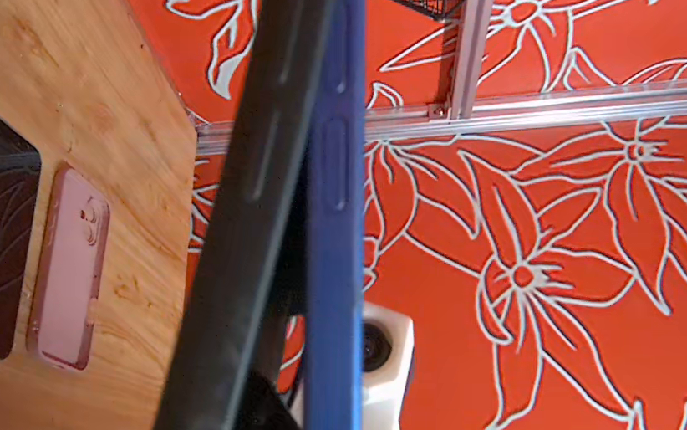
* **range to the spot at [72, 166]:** 47.8 centimetres
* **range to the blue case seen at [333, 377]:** 7.2 centimetres
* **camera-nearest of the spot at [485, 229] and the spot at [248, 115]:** The spot at [248, 115]
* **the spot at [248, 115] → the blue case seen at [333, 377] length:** 3.3 centimetres
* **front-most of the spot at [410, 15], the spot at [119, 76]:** The spot at [119, 76]
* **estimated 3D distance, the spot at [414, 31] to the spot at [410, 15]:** 2.7 centimetres
